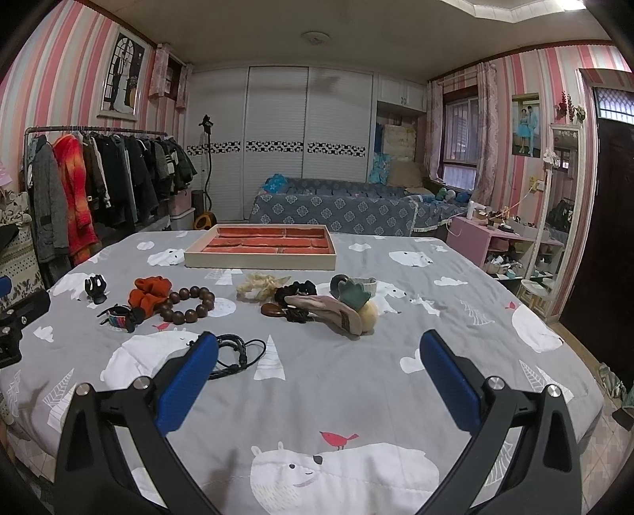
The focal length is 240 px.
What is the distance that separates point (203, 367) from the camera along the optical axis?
87 millimetres

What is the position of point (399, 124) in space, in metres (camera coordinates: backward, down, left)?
(-3.614, -2.360, -1.432)

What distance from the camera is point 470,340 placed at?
0.29 metres

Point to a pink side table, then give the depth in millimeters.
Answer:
(487,238), 1498 millimeters

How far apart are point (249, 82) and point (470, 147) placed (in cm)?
340.6

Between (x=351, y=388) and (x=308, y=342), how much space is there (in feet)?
0.29

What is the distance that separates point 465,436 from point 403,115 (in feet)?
14.92

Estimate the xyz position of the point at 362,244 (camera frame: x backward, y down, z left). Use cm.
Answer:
(-66.6, -4.3, -12.5)

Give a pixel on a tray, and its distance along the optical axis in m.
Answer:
[260,258], 0.490 m

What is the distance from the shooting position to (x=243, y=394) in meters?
0.21

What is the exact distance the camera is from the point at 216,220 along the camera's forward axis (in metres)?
3.35

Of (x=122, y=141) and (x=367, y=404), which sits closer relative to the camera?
(x=367, y=404)

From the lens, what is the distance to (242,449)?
0.15m

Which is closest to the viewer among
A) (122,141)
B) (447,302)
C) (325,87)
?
(447,302)

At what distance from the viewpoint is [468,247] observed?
1.72 m

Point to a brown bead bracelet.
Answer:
(190,305)

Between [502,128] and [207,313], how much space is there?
300.2cm

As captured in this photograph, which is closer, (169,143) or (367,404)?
(367,404)

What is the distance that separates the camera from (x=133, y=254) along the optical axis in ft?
1.70

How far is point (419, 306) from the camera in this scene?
0.38 metres

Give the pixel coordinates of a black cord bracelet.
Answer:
(234, 355)
